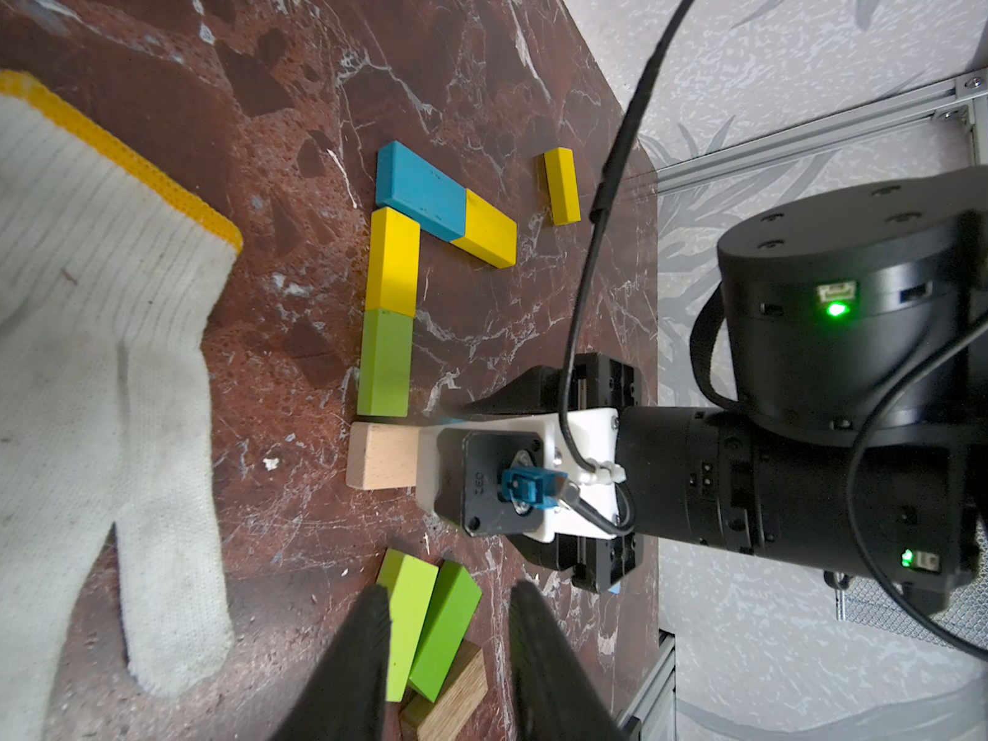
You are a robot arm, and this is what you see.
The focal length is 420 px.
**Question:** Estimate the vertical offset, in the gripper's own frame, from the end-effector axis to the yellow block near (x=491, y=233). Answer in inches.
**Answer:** up by 1.5

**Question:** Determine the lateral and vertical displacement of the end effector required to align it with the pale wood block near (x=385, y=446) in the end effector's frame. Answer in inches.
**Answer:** left by 1.2, down by 1.4

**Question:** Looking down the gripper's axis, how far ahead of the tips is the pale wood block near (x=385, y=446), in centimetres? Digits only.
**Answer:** 10.3

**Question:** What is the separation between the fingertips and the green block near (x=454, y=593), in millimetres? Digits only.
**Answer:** 160

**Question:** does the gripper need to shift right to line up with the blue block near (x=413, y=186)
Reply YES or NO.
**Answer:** NO.

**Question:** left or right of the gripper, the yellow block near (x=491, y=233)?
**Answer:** right

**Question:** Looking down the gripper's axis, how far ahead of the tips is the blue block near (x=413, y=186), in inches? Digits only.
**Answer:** 7.0

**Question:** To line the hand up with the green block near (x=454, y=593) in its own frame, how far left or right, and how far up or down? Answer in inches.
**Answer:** right by 0.1, down by 5.0

